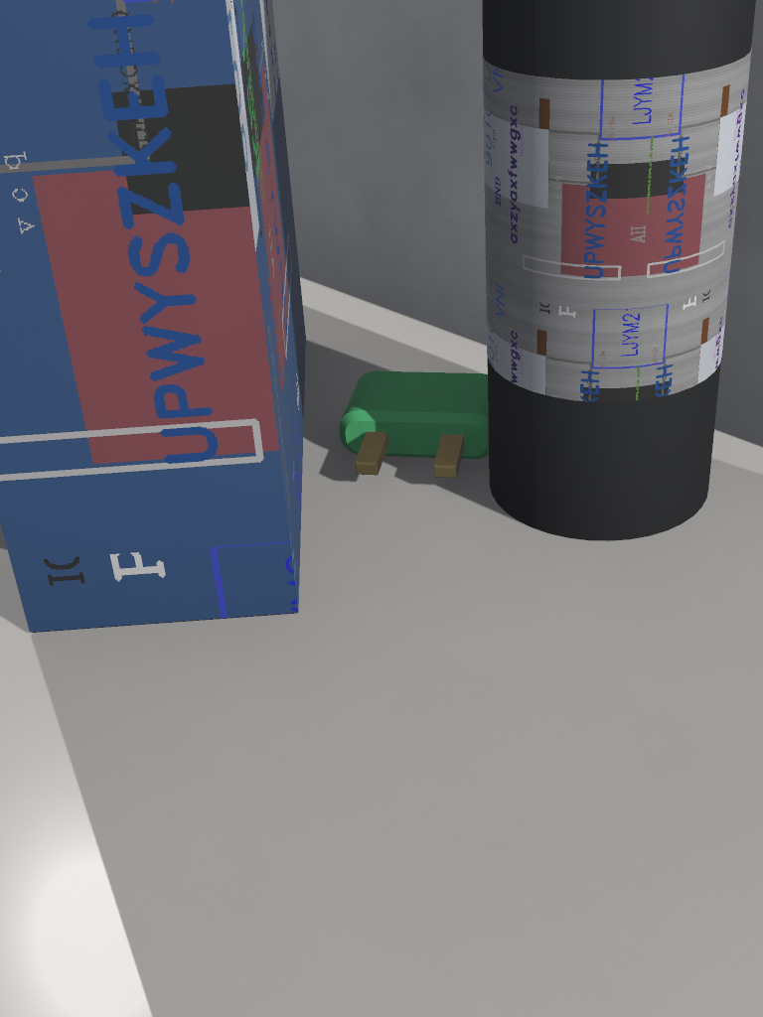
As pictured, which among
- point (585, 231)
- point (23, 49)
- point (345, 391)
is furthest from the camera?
point (345, 391)

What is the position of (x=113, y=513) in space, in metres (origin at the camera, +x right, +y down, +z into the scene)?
(-0.061, 0.001, 0.276)

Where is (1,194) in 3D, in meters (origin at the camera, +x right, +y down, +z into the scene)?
(-0.074, -0.061, 0.237)

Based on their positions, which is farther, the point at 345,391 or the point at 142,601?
the point at 345,391

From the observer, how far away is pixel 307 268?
47.9 centimetres

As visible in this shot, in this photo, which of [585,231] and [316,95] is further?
[316,95]

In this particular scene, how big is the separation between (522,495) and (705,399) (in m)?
0.052

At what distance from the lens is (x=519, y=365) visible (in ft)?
0.981

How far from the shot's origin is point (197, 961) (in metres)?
0.210

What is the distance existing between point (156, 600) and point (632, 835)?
0.124m

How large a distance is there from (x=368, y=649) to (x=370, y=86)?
218mm

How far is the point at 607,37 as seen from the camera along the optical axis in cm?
24.8

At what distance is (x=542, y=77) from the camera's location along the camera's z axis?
0.847ft

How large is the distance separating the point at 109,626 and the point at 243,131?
122 mm

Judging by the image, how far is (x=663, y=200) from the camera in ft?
0.873

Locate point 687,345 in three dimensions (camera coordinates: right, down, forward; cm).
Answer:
(7.3, -3.9, 28.9)

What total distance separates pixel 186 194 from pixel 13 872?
0.442 feet

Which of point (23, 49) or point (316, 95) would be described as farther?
point (316, 95)

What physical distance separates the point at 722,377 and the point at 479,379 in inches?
2.76

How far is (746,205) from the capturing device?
1.054ft

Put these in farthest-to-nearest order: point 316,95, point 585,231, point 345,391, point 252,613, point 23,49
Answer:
point 316,95 → point 345,391 → point 252,613 → point 585,231 → point 23,49

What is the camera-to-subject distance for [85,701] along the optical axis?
0.890 ft

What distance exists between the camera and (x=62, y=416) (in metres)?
0.263
